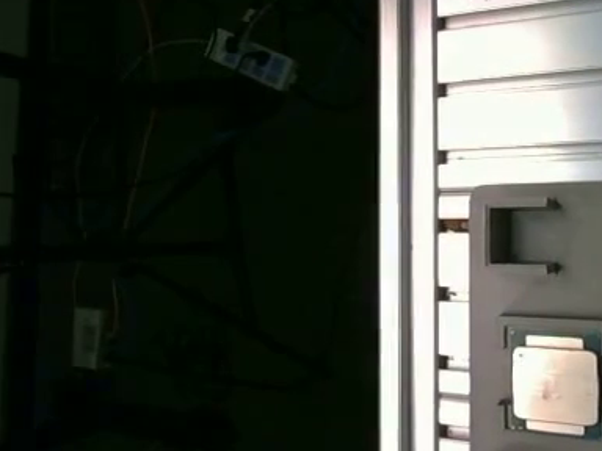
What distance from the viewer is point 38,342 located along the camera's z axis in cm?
152.7

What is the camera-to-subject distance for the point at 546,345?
0.29m

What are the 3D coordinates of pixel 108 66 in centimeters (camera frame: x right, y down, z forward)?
(-43.1, -36.0, 144.1)

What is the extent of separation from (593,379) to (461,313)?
0.240ft

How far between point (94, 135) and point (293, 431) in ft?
2.60

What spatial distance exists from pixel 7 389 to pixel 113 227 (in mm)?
447

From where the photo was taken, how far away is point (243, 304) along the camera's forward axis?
1264mm

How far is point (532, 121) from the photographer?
31.1 centimetres

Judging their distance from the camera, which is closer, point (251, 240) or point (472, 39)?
point (472, 39)

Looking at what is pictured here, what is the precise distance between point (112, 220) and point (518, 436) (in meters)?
1.25

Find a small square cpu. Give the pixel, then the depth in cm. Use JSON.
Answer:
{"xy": [554, 387], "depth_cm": 28.4}

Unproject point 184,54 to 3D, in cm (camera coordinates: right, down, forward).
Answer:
(-24.6, -36.6, 134.5)

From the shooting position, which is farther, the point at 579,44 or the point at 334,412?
the point at 334,412

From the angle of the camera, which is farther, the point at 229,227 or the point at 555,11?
the point at 229,227

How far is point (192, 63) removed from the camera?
133.5 cm

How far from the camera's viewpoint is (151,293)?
4.504 feet

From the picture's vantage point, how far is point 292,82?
3.998ft

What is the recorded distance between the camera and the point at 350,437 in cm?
115.1
